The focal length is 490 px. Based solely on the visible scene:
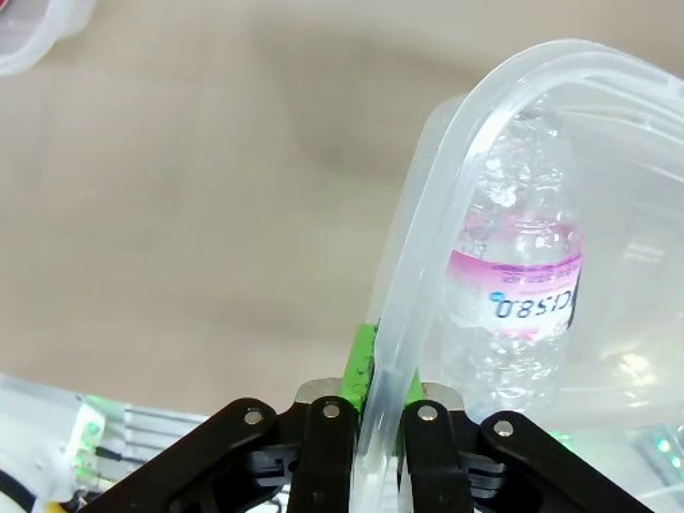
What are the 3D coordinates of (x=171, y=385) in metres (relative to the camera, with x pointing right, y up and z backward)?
(-0.141, -0.107, -0.379)

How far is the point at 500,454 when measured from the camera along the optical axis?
9.5 centimetres

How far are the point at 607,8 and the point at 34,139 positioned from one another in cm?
43.3

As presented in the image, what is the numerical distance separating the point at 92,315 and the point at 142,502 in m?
0.31

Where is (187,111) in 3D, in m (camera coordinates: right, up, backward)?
(-0.100, 0.093, -0.296)

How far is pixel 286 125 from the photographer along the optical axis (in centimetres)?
31.0

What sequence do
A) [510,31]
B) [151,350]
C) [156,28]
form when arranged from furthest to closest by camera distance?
1. [151,350]
2. [510,31]
3. [156,28]

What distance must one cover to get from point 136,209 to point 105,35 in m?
0.12

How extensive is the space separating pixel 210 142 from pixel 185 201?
0.147 feet

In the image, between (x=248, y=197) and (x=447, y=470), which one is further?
(x=248, y=197)

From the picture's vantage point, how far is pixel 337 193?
0.33 m

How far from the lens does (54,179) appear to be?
298 millimetres

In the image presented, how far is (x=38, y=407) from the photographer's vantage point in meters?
0.46

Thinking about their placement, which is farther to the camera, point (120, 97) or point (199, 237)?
point (199, 237)

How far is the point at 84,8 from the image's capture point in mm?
257

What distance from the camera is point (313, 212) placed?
1.106ft

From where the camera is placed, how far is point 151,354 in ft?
1.20

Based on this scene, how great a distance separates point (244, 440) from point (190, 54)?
0.852 ft

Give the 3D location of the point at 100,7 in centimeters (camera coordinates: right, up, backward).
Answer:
(-15.7, 15.8, -25.8)

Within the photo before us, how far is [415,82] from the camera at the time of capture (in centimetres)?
31.1

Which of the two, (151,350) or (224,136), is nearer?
(224,136)

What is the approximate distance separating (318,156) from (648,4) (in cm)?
30.0

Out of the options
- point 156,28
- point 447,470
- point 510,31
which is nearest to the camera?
point 447,470
